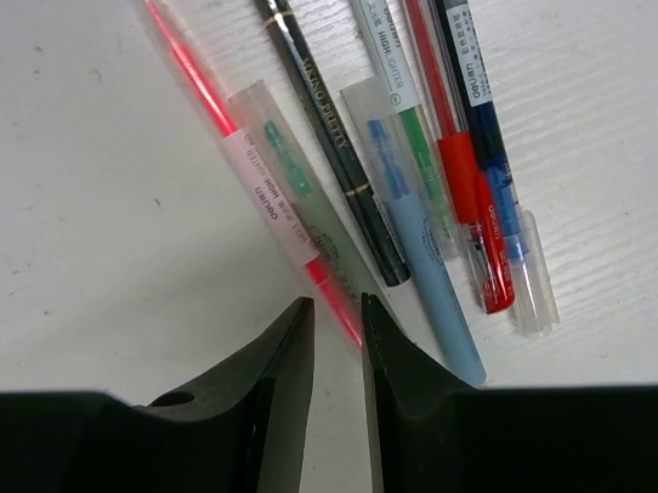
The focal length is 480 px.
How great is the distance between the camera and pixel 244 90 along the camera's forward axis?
155mm

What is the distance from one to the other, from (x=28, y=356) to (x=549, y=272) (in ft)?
0.641

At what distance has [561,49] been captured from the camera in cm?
15.1

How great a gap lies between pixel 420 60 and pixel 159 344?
0.136 m

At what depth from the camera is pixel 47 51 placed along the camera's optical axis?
0.155 m

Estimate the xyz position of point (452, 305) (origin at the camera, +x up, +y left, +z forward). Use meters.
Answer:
(-0.020, -0.043, 0.165)

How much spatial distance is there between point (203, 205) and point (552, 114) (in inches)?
4.82

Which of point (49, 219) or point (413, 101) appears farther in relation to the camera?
point (49, 219)

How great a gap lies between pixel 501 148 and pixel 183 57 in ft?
0.346

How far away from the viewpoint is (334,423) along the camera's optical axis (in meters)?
0.189

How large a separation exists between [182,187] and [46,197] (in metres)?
0.047

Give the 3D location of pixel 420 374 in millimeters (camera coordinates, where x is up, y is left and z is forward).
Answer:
(-23, -16, 85)

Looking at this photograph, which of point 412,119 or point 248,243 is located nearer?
point 412,119

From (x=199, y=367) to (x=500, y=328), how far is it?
114 millimetres

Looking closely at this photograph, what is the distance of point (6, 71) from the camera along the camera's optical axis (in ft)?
0.515

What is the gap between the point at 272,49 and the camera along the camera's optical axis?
0.153 metres

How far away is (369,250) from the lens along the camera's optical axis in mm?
167

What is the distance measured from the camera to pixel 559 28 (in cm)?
14.9

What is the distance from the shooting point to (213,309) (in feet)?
0.581

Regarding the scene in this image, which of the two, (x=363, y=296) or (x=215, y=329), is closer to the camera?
(x=363, y=296)

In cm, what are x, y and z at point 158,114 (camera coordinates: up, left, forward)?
(4.3, 5.6, 15.9)
